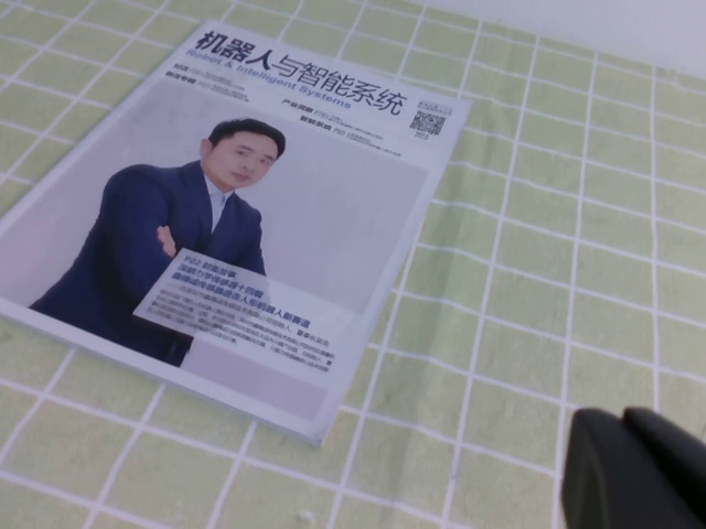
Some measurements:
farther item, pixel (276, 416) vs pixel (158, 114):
Pixel (158, 114)
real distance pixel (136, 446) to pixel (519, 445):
18.2 centimeters
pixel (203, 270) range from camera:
37.5 centimeters
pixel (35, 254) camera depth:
37.0 centimeters
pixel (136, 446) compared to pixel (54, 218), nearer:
Pixel (136, 446)
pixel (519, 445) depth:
33.0 centimeters
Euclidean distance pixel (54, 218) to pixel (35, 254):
2.7 centimeters
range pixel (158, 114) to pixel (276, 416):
23.7 centimeters
